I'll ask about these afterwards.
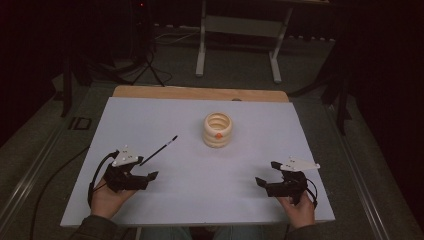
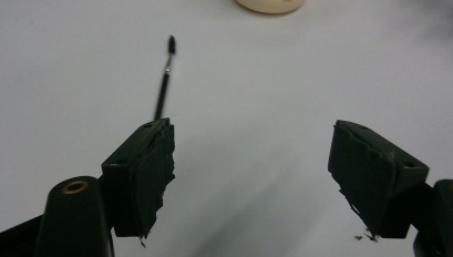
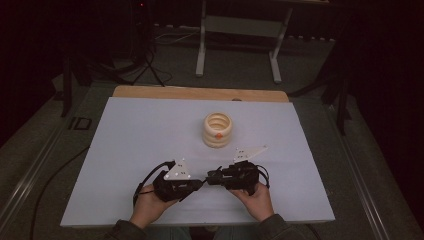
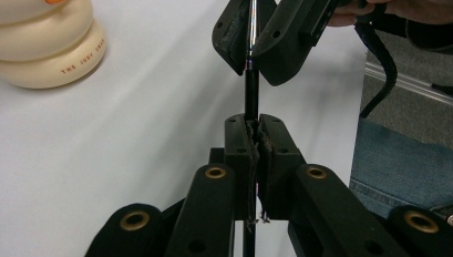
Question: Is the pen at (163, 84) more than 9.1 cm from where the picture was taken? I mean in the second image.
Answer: yes

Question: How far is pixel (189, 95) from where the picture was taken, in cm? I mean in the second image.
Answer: 22.1 cm

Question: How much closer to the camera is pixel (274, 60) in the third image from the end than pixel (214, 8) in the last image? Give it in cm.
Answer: 6.4 cm

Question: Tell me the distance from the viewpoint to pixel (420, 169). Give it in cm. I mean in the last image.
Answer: 27.6 cm

